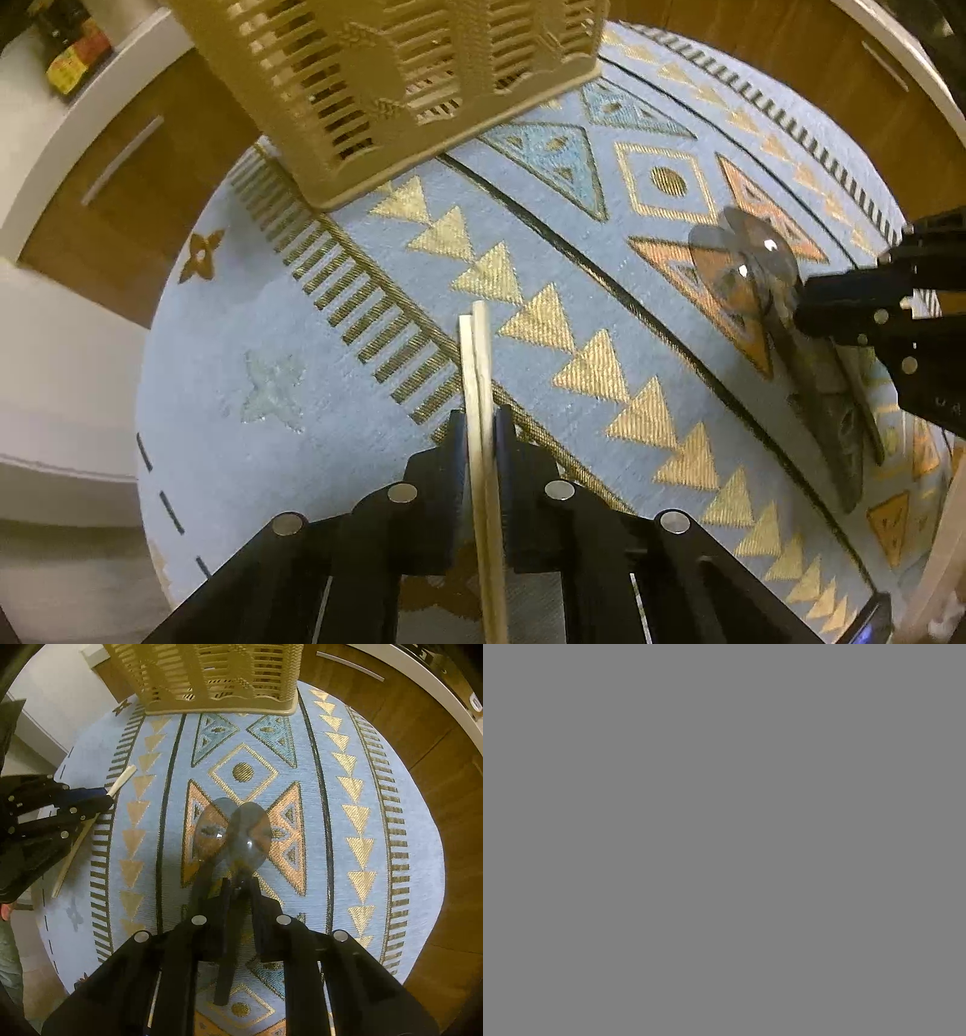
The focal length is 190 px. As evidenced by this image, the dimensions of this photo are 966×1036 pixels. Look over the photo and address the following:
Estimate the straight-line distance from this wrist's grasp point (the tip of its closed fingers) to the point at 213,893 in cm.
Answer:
2.0

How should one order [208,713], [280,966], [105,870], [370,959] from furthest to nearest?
[208,713]
[105,870]
[280,966]
[370,959]

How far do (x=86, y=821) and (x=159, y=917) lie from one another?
0.436 ft

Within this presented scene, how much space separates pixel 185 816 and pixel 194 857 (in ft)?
0.113

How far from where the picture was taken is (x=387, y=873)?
12.1cm

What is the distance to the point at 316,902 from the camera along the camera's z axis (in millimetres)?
123

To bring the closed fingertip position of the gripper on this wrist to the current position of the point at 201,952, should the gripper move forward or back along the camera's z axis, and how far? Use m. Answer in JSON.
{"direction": "back", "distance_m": 0.063}

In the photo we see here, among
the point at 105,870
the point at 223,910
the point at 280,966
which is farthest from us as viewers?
the point at 105,870

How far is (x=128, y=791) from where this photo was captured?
156 mm

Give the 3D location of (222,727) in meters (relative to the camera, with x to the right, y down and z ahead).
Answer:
(-0.017, -0.112, 0.159)

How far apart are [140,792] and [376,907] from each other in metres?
0.233

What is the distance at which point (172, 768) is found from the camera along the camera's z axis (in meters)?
0.155

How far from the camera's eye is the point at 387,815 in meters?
0.129

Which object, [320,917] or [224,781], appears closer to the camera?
[320,917]

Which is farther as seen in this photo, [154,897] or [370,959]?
[154,897]

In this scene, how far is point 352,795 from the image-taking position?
5.34 inches

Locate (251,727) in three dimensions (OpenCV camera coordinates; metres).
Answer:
(0.011, -0.110, 0.156)

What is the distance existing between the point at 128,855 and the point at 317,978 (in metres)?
0.161

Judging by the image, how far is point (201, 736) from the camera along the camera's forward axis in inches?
6.27

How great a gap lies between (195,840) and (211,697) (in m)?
0.145

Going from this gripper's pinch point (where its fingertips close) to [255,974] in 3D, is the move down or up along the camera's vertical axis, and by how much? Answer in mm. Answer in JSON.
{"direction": "down", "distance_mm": 67}

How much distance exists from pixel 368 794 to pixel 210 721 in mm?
169

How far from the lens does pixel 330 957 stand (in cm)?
6.1

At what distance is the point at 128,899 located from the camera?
135 mm

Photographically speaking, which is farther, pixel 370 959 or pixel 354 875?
pixel 354 875

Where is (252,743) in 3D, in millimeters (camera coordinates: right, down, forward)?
(11, -89, 153)

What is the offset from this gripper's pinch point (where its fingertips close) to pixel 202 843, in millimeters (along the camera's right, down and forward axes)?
(-30, -34, 9)
